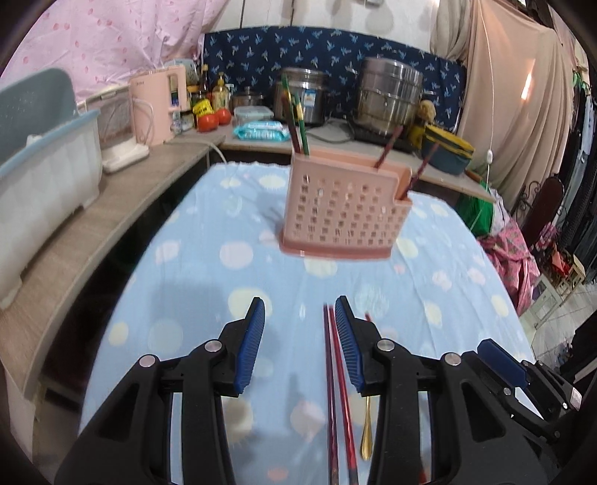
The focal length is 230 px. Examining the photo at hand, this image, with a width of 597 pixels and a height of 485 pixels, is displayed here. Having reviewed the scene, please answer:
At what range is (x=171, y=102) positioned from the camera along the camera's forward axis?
1.740ft

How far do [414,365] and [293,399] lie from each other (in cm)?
17.7

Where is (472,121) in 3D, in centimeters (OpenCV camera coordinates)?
(92.3, -64.1, 83.4)

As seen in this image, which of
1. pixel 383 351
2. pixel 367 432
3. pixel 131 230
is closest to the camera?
pixel 383 351

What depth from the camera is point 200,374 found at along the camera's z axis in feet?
0.197

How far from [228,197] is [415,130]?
925 mm

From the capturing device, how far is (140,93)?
42.6 cm

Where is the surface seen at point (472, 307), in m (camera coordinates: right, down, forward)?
(0.292, 0.110, 0.292)

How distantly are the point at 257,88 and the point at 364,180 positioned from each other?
3.677 feet

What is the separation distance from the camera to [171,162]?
457 mm

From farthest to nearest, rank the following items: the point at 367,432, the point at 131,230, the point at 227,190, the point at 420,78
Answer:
the point at 420,78 → the point at 227,190 → the point at 131,230 → the point at 367,432

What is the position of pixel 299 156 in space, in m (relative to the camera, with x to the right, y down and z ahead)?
(0.000, -0.100, 0.255)

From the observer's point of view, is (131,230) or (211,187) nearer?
(131,230)

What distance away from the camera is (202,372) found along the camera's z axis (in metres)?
0.061

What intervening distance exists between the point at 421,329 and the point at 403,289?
7.0 centimetres

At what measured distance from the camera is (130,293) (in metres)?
0.245

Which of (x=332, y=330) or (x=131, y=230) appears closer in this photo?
(x=332, y=330)

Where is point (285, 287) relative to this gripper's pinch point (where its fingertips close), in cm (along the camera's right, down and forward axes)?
(-1.7, 2.4, 16.2)

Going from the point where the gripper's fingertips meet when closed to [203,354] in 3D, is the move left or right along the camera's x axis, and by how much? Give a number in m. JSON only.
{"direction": "left", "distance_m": 0.034}

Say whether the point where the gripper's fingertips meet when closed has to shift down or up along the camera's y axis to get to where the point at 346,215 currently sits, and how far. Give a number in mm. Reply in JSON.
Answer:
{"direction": "up", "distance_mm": 70}

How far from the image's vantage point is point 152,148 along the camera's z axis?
1.753ft

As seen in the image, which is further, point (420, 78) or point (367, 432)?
point (420, 78)

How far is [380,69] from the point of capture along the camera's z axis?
0.637 m

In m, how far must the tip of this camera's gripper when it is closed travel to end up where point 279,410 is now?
0.139

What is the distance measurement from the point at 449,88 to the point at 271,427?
142.7 centimetres

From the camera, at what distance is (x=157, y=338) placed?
209mm

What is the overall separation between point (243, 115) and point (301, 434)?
35.52 inches
